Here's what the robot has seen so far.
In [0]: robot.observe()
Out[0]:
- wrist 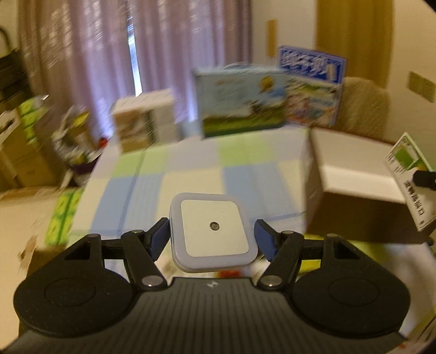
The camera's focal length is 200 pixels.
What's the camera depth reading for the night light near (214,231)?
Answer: 139 millimetres.
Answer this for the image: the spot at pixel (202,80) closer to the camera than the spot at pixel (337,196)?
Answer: No.
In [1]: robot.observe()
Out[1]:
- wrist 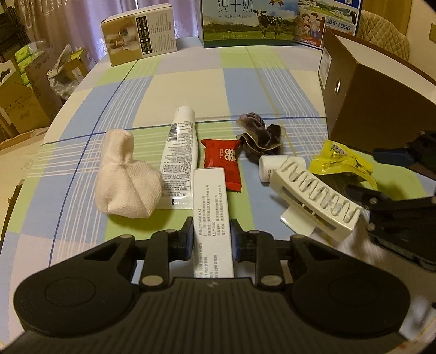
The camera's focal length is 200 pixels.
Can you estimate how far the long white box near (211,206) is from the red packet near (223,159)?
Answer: 71 millimetres.
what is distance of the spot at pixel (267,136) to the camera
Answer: 208 millimetres.
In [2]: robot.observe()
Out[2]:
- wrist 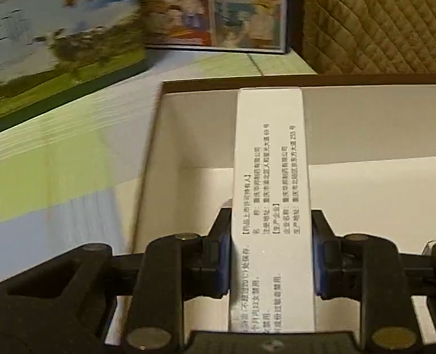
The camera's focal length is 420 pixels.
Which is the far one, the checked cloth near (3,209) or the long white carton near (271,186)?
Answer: The checked cloth.
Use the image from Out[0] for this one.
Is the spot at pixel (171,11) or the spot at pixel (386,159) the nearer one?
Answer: The spot at pixel (386,159).
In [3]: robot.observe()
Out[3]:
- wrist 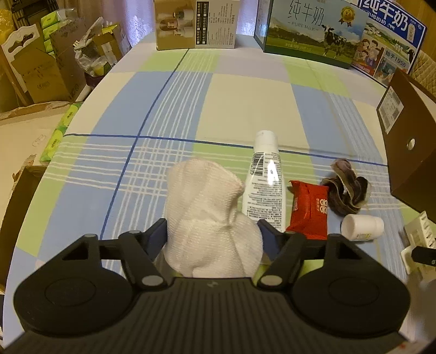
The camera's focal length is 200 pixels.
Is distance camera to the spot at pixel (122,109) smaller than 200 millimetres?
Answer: No.
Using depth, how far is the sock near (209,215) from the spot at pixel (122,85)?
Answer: 303 millimetres.
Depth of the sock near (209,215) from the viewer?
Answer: 122 millimetres.
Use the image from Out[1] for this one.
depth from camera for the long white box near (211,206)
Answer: 151 millimetres.
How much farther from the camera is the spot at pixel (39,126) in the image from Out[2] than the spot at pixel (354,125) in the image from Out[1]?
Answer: 302 millimetres.
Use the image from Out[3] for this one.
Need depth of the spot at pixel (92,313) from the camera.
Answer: 40 millimetres.
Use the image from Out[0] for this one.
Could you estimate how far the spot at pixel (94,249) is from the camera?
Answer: 74 millimetres.
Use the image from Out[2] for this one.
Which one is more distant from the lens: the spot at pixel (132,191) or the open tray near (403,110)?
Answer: The spot at pixel (132,191).
